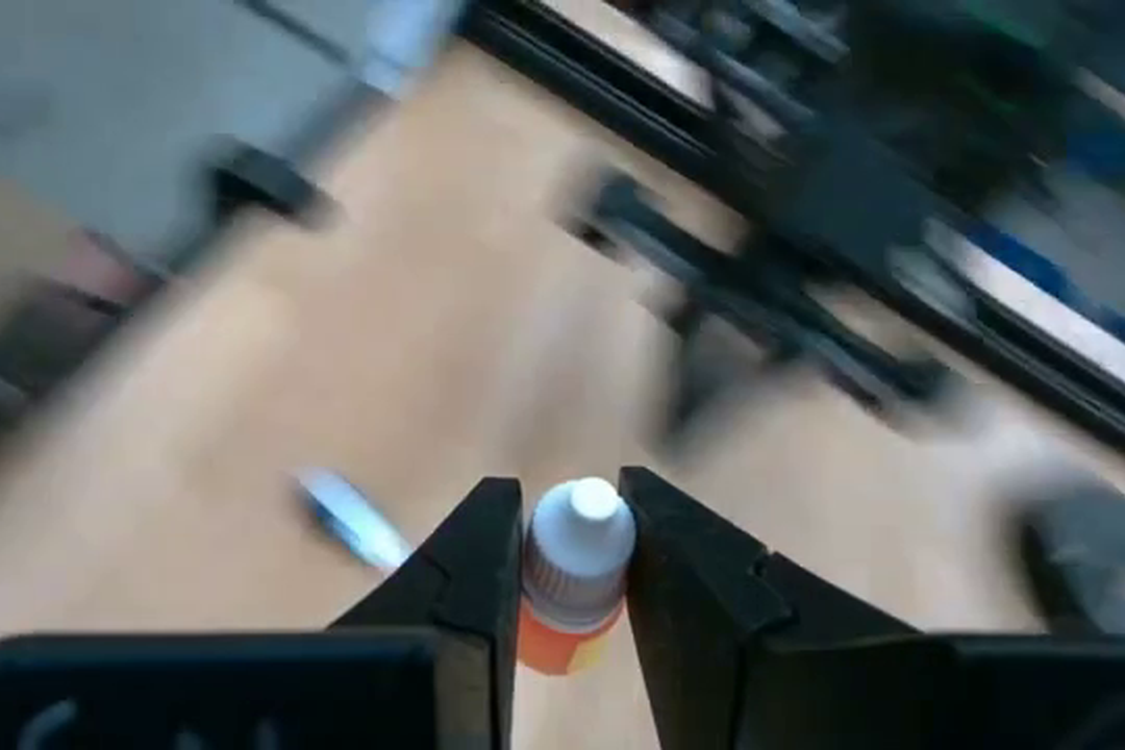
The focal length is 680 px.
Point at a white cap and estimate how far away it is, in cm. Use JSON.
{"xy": [580, 528], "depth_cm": 9.2}
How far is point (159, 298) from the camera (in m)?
0.291
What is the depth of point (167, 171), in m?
1.263
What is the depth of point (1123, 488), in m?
0.517
